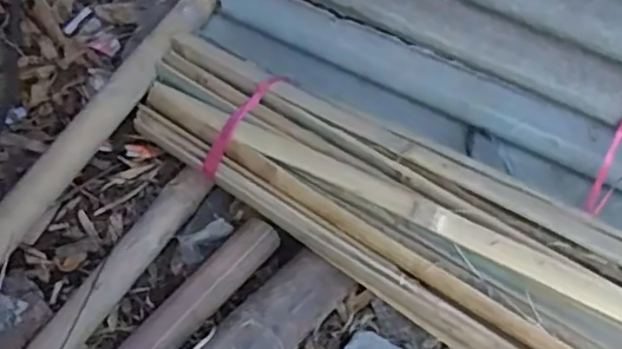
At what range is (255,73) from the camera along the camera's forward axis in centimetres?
85.8

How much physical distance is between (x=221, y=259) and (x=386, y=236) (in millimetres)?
217

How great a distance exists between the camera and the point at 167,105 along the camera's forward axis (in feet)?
2.90

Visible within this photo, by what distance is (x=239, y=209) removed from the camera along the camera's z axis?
920mm

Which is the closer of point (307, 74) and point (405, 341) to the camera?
point (405, 341)

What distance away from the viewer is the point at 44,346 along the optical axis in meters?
0.75

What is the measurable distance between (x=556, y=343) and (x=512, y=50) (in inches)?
13.21

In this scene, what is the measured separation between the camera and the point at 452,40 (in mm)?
831

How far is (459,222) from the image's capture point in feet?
2.23

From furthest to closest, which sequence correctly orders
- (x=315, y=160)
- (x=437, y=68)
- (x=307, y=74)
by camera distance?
(x=307, y=74)
(x=437, y=68)
(x=315, y=160)

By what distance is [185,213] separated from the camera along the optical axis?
34.88 inches

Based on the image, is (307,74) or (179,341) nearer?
(179,341)

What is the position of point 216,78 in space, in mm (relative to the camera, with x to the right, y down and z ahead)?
(-118, -117, 863)

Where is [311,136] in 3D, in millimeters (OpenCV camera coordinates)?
(-1, -42, 783)

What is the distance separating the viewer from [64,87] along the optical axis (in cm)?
103.7

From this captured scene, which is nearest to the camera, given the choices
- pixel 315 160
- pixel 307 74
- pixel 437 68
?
pixel 315 160

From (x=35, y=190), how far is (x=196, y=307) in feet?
0.74

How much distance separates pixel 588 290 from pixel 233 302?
1.334 ft

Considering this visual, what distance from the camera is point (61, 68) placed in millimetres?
1054

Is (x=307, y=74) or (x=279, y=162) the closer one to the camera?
(x=279, y=162)

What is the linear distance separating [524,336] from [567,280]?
7.0 cm

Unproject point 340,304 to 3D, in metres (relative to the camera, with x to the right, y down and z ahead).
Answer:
(0.036, 0.163, 0.857)

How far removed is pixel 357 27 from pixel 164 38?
0.25 meters
